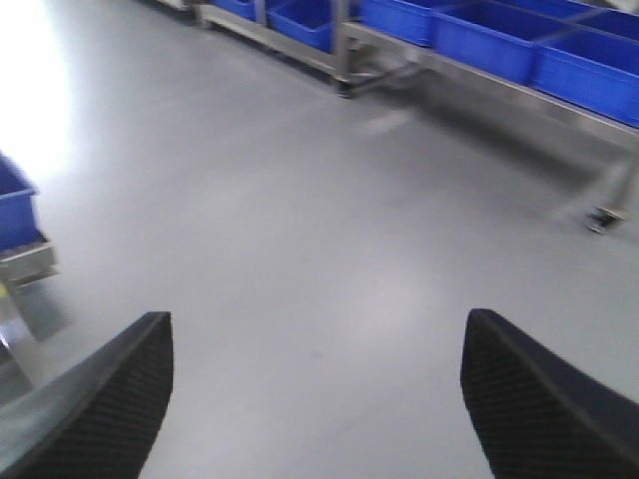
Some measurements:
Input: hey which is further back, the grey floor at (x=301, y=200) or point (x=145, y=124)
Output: Point (x=145, y=124).
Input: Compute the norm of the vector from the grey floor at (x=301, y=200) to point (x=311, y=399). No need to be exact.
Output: Roughly 0.76 meters.
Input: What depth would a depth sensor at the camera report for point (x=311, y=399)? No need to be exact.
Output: Roughly 1.14 meters.
